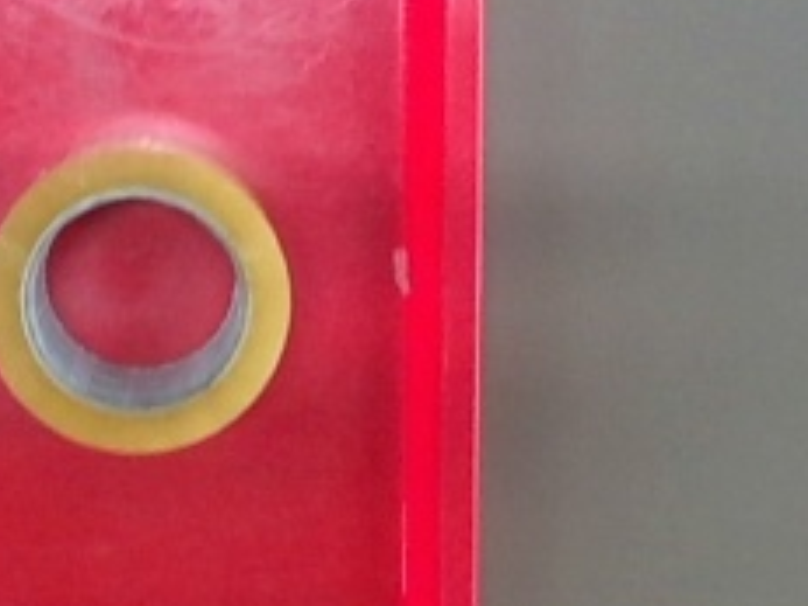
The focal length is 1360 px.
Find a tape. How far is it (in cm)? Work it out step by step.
Pixel: (117, 408)
Endpoints: (134, 145), (134, 453)
Apparent size = 453 - 145 = 308 px
True size ≈ 11.3 cm
Depth = focal length * true size / apparent size = 1360 * 11.3 / 308 = 49.9 cm
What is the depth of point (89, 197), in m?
0.484
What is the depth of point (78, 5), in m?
0.523
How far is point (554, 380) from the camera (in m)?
0.545
